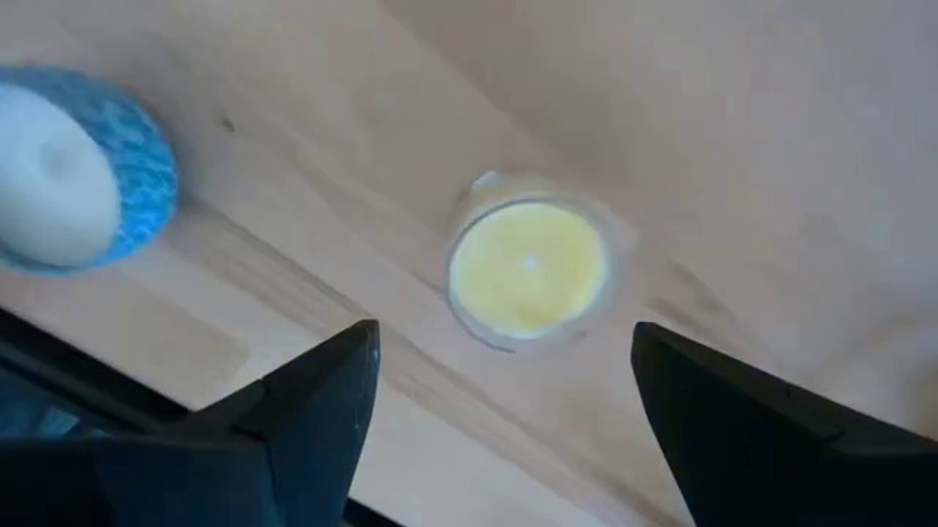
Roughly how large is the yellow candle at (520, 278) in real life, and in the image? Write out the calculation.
Actual span ≈ 4.7 cm
Edges: (479, 323), (579, 214)
Span in the image = √((579 - 479)² + (323 - 214)²) = 148 px
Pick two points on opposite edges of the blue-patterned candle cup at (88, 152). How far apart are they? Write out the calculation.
Actual span ≈ 5.7 cm
Edges: (88, 76), (88, 268)
Span in the image = 268 - 76 = 192 px
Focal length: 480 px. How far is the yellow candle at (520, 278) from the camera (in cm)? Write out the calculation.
Depth = focal length · actual span / span in the image = 480 · 4.7 / 148 = 15.2 cm
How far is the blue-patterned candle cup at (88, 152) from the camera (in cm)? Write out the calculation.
Depth = focal length · actual span / span in the image = 480 · 5.7 / 192 = 14.2 cm
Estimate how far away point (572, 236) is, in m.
0.138
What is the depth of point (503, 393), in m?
0.208
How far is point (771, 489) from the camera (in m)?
0.066
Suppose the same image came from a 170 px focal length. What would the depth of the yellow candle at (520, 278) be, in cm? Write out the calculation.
Depth = focal length · actual span / span in the image = 170 · 4.7 / 148 = 5.4 cm
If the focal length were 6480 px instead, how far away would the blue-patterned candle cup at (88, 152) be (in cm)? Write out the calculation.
Depth = focal length · actual span / span in the image = 6480 · 5.7 / 192 = 192.4 cm
